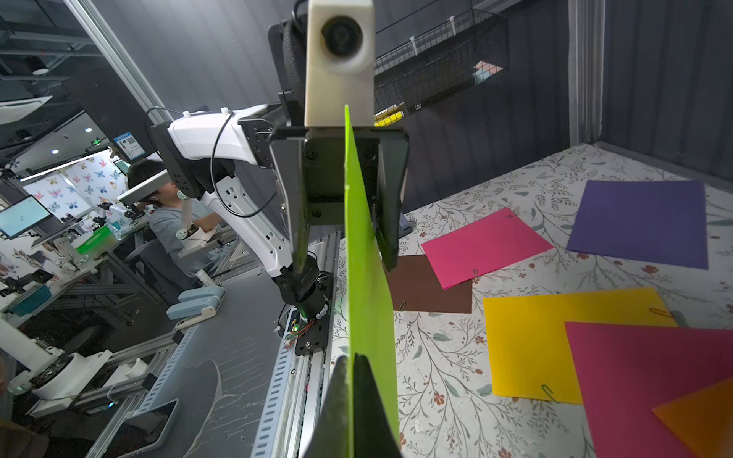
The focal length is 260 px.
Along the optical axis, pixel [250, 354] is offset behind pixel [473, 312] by 0.149 m.
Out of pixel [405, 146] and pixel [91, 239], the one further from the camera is pixel [91, 239].
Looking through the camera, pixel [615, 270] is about 0.386 m away.
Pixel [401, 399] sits 0.377 m from the camera.
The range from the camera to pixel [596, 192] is 0.514 m.
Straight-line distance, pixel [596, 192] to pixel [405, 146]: 0.573 m.
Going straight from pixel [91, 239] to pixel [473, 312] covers 3.626 m.
